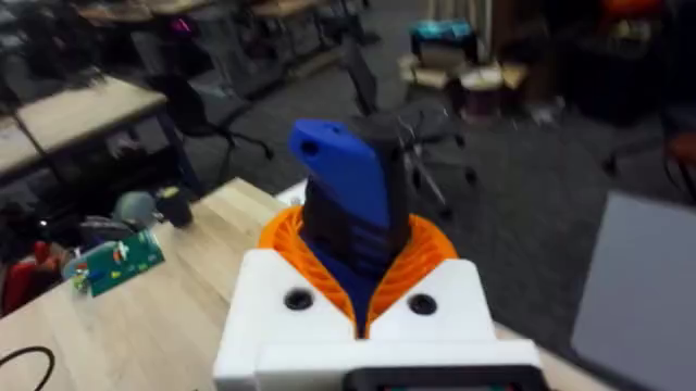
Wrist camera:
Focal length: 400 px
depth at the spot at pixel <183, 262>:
90.7 cm
